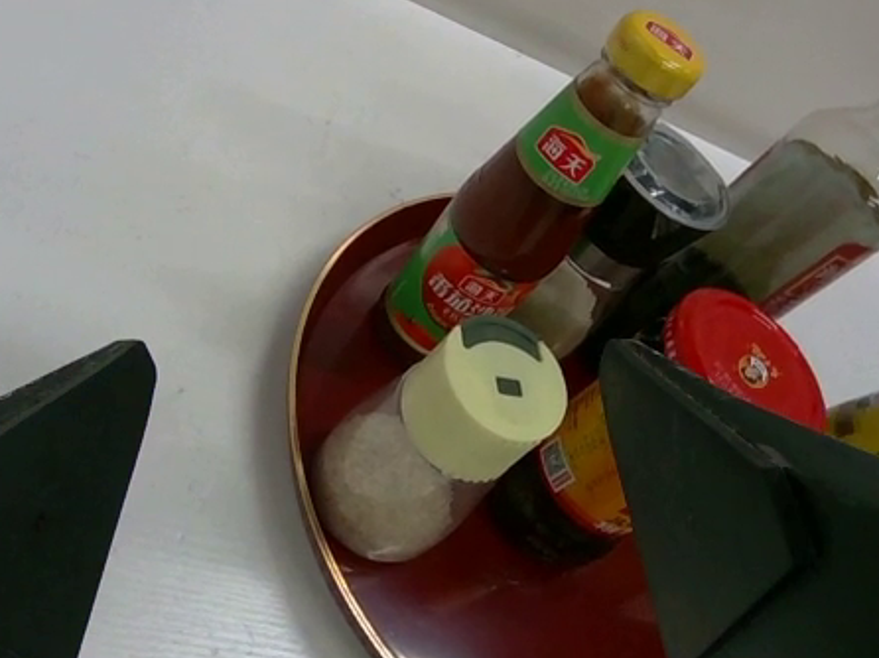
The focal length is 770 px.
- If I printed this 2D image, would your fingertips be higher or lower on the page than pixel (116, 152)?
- lower
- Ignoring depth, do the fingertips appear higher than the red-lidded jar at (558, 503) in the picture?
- yes
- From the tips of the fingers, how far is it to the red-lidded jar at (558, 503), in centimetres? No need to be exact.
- 19 cm
